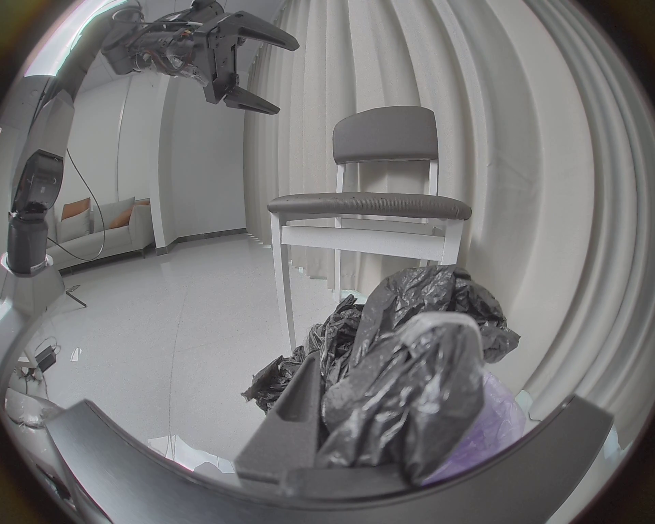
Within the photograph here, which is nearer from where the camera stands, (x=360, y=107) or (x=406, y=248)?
(x=406, y=248)

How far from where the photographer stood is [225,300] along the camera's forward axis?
802mm

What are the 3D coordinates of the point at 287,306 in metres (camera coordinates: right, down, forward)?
(-0.099, 0.111, 0.428)

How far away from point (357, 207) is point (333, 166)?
1.771ft

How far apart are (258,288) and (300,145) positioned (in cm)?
83.9

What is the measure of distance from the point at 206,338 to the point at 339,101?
3.591 ft

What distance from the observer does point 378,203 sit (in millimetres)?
247

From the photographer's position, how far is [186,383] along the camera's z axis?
346mm

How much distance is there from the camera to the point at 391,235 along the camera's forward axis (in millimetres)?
266

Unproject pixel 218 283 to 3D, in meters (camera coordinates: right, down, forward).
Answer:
(-0.664, 0.132, 0.969)

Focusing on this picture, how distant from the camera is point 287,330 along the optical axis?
449mm

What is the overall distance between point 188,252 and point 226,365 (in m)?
1.858

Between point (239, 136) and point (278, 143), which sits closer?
point (278, 143)

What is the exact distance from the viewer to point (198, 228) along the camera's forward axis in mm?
2353

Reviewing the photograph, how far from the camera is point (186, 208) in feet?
7.144

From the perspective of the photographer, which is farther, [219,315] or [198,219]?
[198,219]

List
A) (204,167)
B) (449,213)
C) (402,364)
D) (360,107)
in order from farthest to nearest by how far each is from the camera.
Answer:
(204,167) > (360,107) > (449,213) > (402,364)

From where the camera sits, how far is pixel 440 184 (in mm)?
449

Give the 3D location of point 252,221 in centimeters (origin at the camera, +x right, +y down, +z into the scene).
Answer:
(-99.8, -53.6, 222.9)

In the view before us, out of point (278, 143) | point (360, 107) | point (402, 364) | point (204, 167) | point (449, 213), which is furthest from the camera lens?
point (204, 167)

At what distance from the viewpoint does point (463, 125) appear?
0.316 m

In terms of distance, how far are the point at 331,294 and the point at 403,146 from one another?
2.317 ft

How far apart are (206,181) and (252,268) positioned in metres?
2.093
